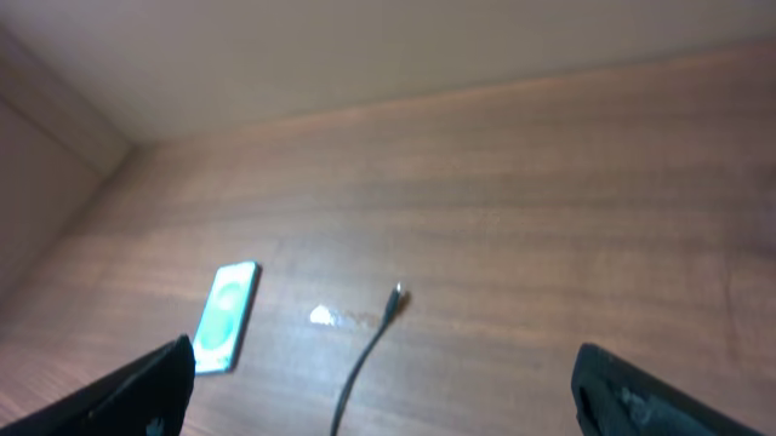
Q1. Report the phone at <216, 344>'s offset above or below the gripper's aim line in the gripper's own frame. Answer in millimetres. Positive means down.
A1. 260

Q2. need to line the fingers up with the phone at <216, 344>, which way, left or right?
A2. left

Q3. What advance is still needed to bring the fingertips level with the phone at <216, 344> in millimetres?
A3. 287

